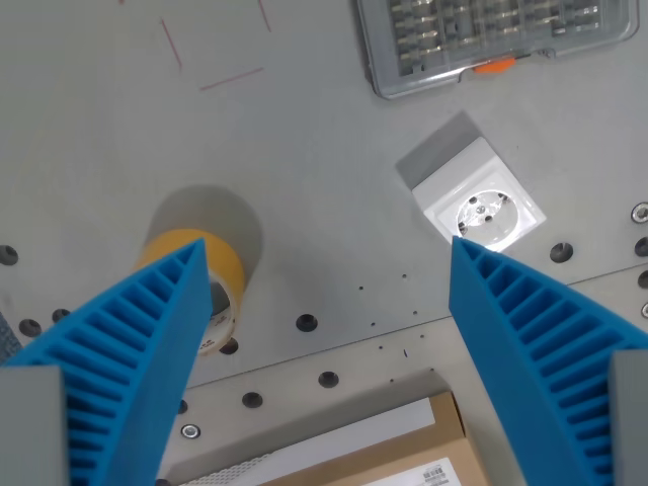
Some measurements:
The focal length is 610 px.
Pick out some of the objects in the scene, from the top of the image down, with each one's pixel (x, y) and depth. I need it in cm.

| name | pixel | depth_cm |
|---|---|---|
| white power socket | [474, 195] | 41.2 |
| yellow tape roll | [226, 269] | 44.8 |
| cardboard box | [440, 453] | 49.1 |

